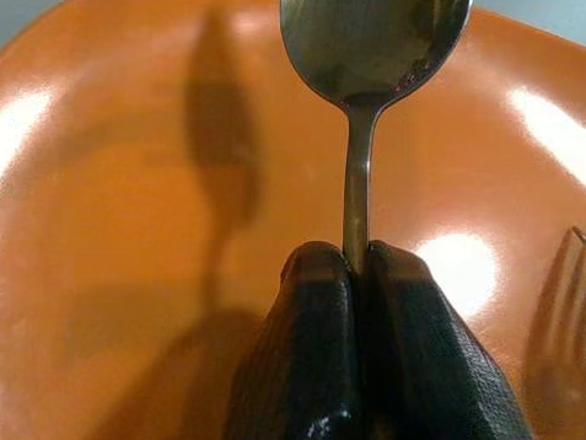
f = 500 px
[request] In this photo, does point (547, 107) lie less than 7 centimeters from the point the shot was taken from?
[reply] no
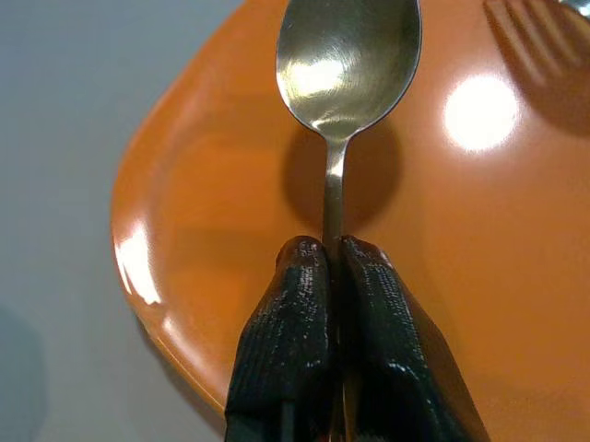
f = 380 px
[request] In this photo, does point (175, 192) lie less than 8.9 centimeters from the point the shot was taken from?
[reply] no
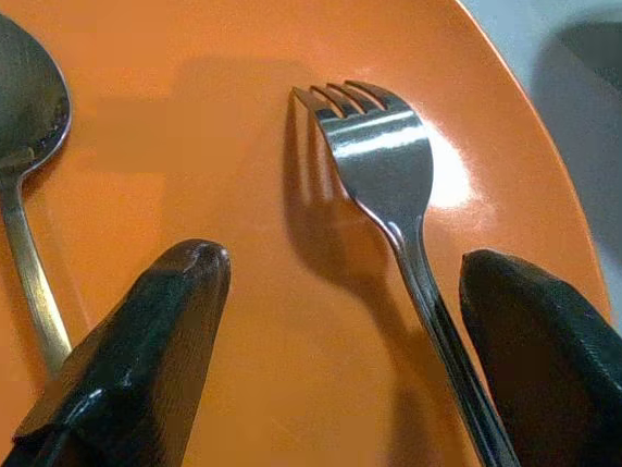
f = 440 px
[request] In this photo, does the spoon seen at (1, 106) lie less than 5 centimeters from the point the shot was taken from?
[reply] no
